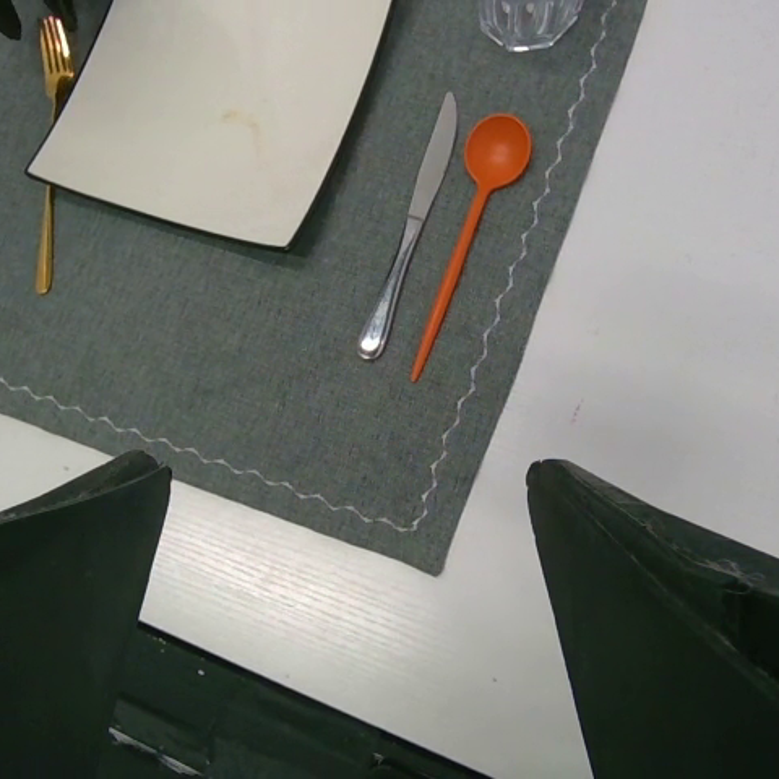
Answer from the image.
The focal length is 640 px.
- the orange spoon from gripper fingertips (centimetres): 31.3
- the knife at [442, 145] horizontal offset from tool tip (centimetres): 5.7 right
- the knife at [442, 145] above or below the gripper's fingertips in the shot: above
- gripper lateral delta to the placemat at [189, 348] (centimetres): 11.0 left
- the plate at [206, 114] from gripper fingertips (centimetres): 37.4
